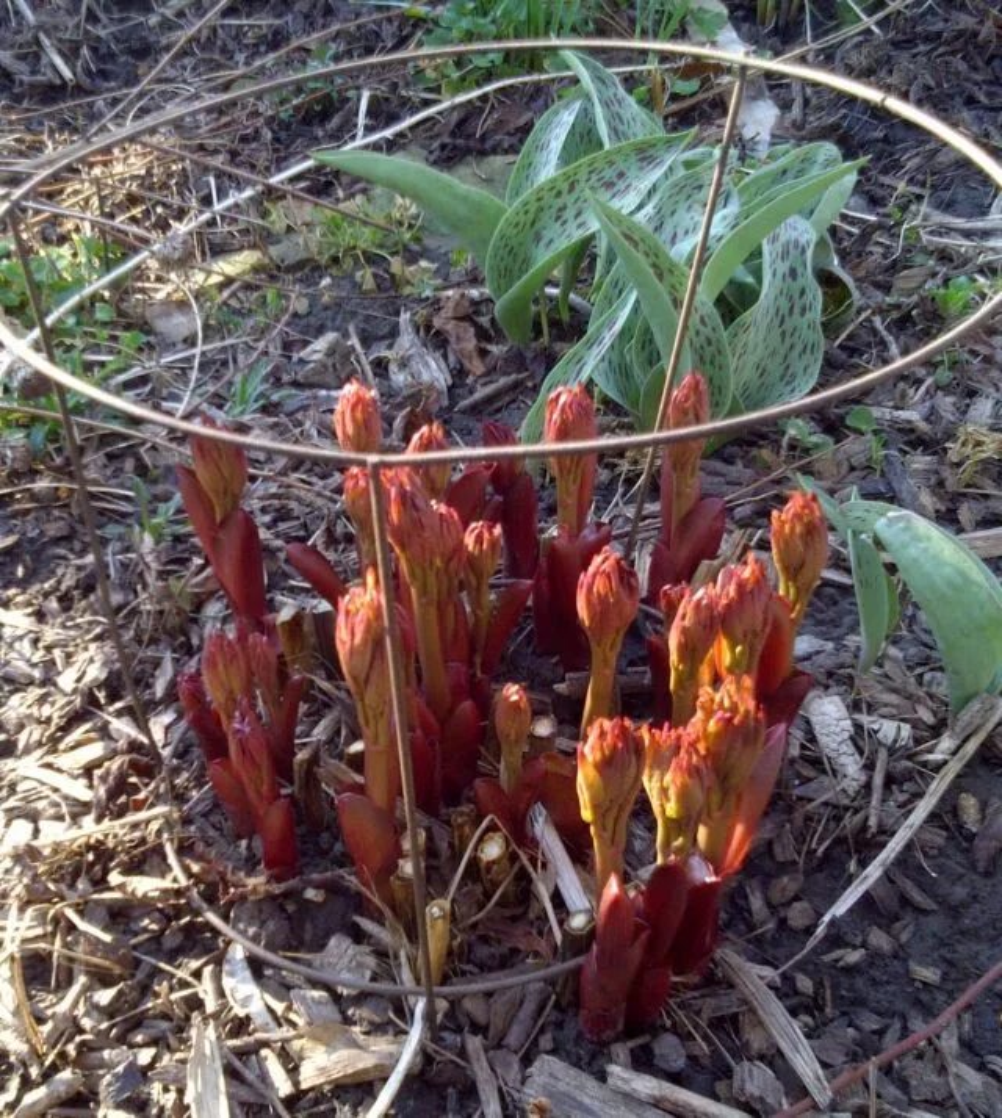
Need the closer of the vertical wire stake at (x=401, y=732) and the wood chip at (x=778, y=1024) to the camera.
The vertical wire stake.
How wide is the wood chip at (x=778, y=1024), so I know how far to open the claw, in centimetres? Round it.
Around 1cm.
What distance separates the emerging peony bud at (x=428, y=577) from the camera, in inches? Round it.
Around 28in.
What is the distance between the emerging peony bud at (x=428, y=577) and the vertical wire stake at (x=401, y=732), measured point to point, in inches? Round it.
Around 3in.
